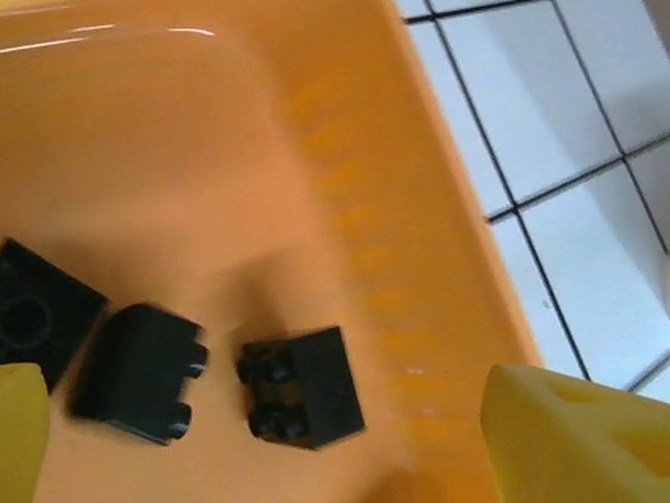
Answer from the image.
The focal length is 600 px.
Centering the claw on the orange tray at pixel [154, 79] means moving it 37 millimeters to the left and 8 millimeters up.
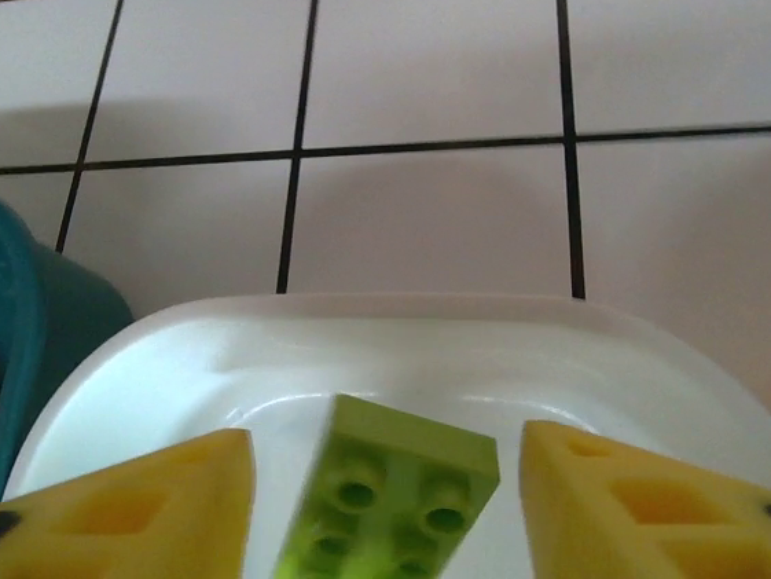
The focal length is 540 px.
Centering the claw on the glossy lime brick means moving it 3 millimeters to the right and 0 millimeters down.
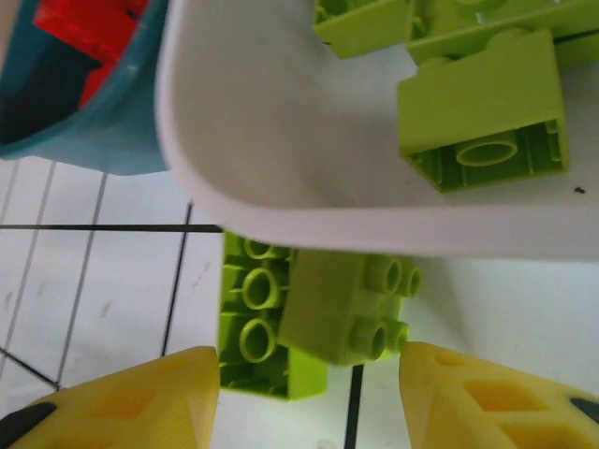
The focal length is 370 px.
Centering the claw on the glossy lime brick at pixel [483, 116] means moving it 35 millimeters to the right and 59 millimeters up.
